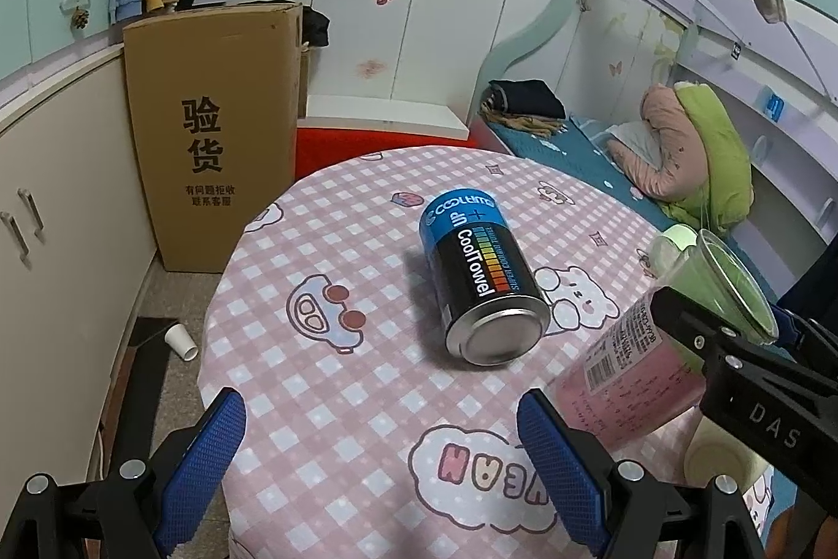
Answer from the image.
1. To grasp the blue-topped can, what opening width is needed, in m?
0.058m
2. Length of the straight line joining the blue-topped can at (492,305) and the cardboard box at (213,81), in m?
0.902m
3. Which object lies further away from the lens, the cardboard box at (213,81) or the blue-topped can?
the cardboard box
